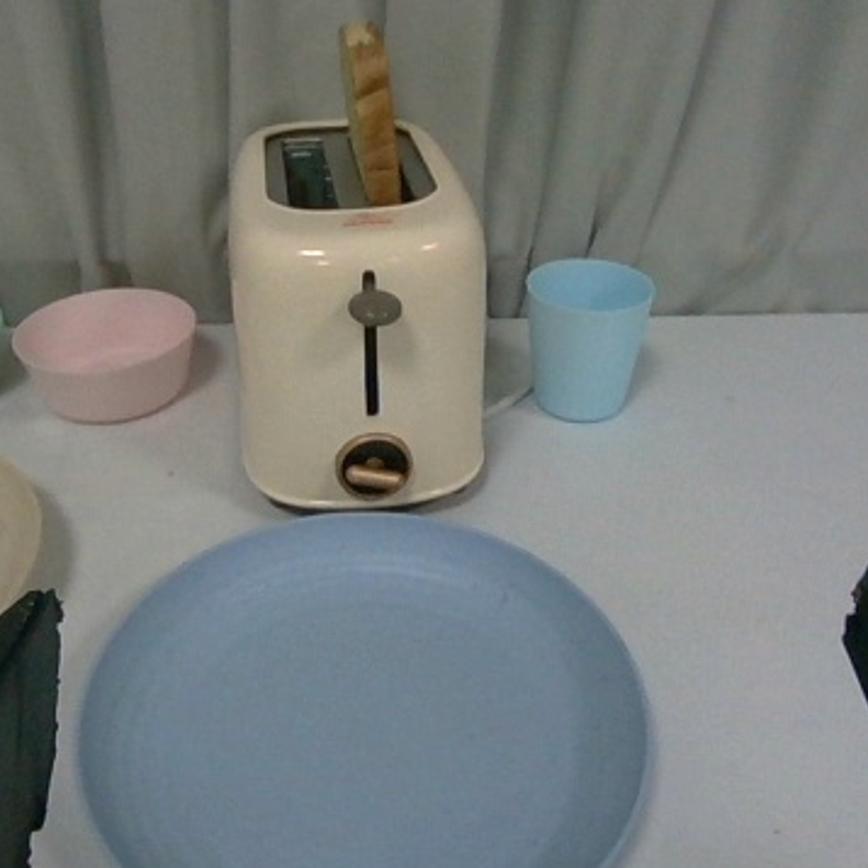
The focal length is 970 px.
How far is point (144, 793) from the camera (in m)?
0.364
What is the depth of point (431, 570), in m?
0.466
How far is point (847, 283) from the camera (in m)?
0.699
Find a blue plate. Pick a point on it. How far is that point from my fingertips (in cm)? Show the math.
Where the fingertips would meet: at (412, 596), depth ~ 10.0 cm
Blue plate: at (361, 728), depth ~ 39.5 cm
Forward = object depth - fingertip depth = 39.5 - 10.0 = 29.5 cm
Right of the fingertips ~ 0.2 cm
Down from the fingertips ~ 12.0 cm
Distance = sqrt(forward**2 + right**2 + down**2) = sqrt(29.5**2 + 0.2**2 + 12.0**2) = 31.8 cm
